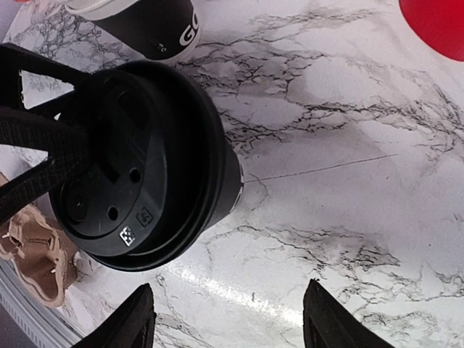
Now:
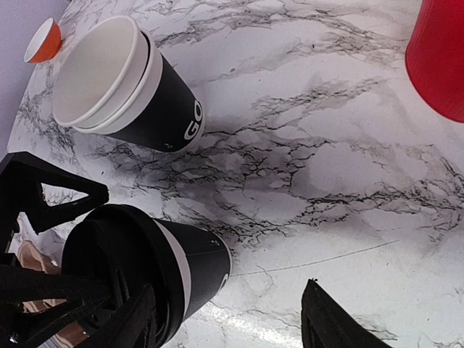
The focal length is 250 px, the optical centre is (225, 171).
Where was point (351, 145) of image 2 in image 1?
[347, 60]
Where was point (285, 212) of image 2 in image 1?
[281, 117]
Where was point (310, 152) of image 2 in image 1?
[307, 63]
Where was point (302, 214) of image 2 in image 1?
[299, 119]
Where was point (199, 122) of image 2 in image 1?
[195, 30]
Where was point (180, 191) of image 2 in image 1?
hidden
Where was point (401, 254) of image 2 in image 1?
[400, 169]
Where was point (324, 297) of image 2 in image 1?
on the gripper
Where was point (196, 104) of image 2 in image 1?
[194, 13]
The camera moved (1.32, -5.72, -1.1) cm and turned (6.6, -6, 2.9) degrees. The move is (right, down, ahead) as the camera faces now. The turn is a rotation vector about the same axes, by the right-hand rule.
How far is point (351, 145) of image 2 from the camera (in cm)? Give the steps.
Same point in image 1: (347, 60)
Lens distortion: too large to triangulate
Estimated depth ≈ 19.0 cm
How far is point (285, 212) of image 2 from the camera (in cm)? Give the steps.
Same point in image 1: (281, 117)
Lens distortion: small
Corrected for the turn = (281, 117) rotated by (-6.6, 6, -2.9) degrees = (306, 142)
Disparity in y = 142 − 212 = -70 px
Pixels from centre = 142 − 171 = -29 px
Depth = (focal length × move down − pixels from centre × move ahead) ÷ disparity = (250 × (-5.72) − (-29) × (-1.1)) ÷ (-70) = (-1430 − 31.9) ÷ (-70) = -1461.9 ÷ (-70) = 20.9 cm
